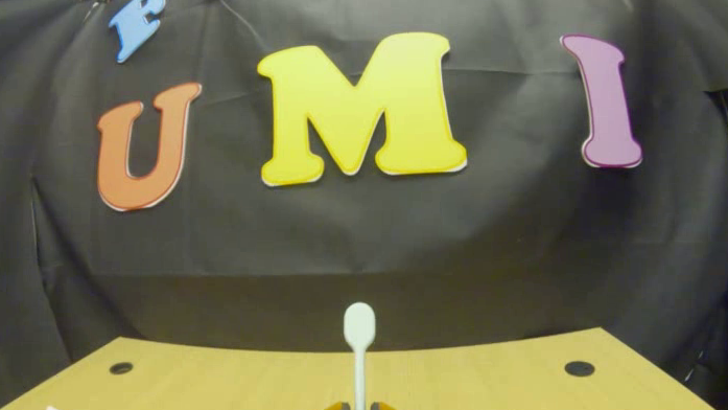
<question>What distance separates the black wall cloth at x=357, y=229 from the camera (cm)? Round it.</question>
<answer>The distance between the lens and the black wall cloth at x=357, y=229 is 54 cm.</answer>
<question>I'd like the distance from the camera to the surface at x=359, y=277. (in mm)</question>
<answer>The depth of the surface at x=359, y=277 is 540 mm.</answer>
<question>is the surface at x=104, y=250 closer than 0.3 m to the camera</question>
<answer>Nope.</answer>
